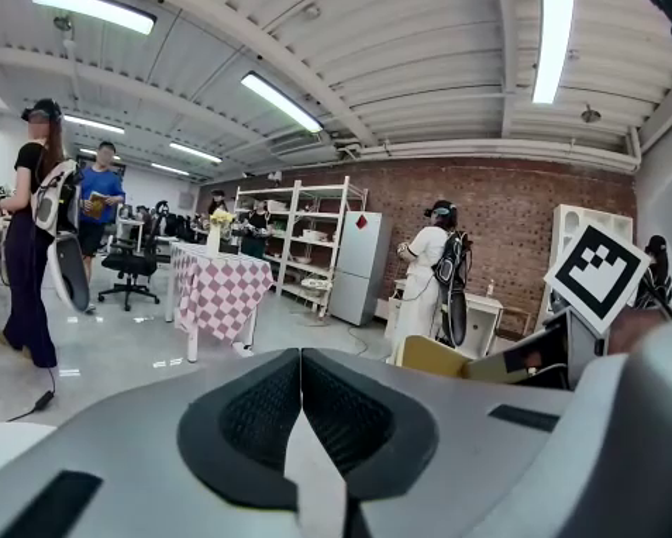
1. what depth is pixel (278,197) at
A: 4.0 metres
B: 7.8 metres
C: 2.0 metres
A
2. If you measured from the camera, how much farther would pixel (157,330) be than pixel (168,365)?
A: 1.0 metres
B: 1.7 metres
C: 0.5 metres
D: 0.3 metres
D
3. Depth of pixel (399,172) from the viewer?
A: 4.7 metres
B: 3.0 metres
B
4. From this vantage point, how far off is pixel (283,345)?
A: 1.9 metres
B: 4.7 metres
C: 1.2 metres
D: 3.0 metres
A
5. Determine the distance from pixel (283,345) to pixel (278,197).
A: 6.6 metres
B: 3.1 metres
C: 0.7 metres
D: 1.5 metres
B
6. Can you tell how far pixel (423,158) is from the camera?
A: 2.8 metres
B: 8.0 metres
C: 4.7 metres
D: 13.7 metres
A
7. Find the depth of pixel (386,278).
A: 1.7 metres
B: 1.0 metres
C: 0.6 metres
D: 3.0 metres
D
